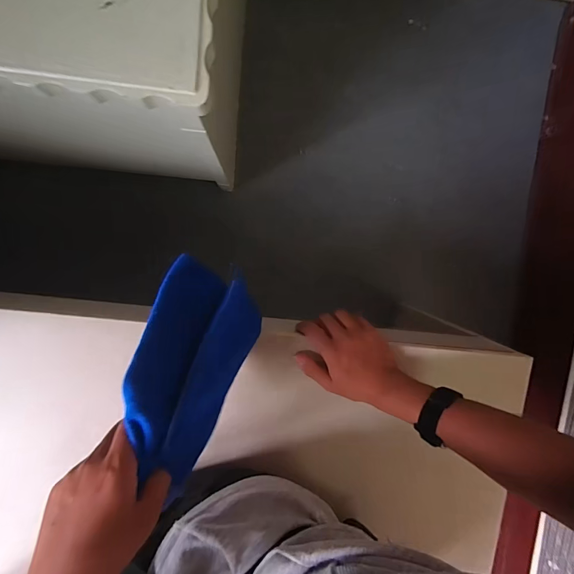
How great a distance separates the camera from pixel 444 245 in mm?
986

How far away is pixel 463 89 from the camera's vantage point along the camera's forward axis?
0.92 m

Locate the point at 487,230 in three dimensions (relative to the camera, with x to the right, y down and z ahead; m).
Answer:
(0.539, -0.153, 0.972)

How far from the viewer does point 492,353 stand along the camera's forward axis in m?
0.54

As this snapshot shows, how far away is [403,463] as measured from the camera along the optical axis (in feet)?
1.81

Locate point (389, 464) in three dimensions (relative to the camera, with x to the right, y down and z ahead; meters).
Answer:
(0.157, 0.272, 0.554)

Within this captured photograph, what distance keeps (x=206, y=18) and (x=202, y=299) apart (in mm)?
241

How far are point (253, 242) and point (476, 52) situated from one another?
73.2cm

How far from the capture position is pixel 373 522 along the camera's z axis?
1.730 ft

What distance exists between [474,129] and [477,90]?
0.303ft

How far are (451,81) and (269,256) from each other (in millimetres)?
645

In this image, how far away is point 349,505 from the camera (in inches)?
21.01

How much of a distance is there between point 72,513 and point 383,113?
98.5 centimetres

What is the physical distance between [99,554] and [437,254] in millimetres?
952

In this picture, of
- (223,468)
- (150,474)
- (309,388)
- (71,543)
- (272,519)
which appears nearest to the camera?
(71,543)

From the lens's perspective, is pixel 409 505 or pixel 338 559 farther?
pixel 409 505

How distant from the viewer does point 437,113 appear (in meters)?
0.93

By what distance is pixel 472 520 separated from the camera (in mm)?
516

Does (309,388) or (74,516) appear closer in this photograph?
(74,516)

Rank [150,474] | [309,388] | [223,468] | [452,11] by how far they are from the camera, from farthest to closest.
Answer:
1. [452,11]
2. [309,388]
3. [223,468]
4. [150,474]

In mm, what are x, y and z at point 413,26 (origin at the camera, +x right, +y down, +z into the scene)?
(310, -638, 887)

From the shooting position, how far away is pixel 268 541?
0.34 meters

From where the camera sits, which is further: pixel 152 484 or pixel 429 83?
pixel 429 83
